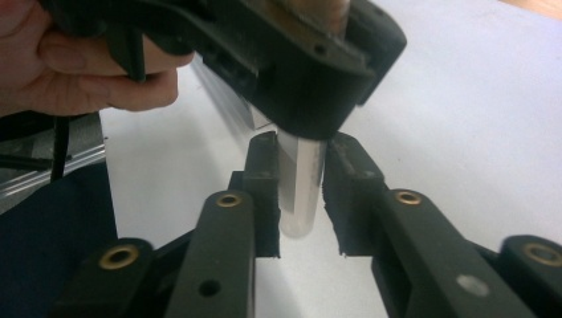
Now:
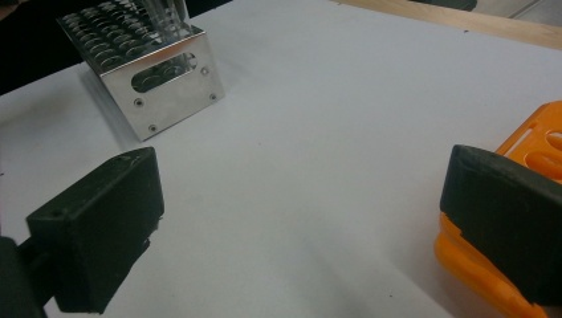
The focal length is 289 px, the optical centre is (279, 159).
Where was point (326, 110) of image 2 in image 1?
[478, 132]
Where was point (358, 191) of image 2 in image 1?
hidden
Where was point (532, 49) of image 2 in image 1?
out of view
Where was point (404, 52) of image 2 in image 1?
out of view
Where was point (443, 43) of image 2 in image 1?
out of view
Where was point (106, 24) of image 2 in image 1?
out of view
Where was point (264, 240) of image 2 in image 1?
hidden
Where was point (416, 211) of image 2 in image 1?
out of view
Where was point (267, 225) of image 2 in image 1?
hidden
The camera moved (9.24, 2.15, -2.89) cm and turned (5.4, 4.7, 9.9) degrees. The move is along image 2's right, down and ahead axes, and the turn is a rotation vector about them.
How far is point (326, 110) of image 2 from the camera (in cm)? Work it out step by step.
Same point in image 1: (478, 132)
Lens distortion: small
Corrected for the turn = (478, 132) rotated by (-5.4, -4.7, -9.9) degrees = (439, 130)
Shift in x = 439 - 326 = 113 px
Pixels from centre = 439 - 279 = 160 px
Depth = (focal length · move right - pixels from centre · move ahead) / shift = (289 · 9.24 - 160 · (-2.89)) / 113 = (2670.36 - (-462.4)) / 113 = 3132.76 / 113 = 27.7 cm
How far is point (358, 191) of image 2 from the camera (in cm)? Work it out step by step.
Same point in image 1: hidden, so can't triangulate
Estimated depth ≈ 20.6 cm
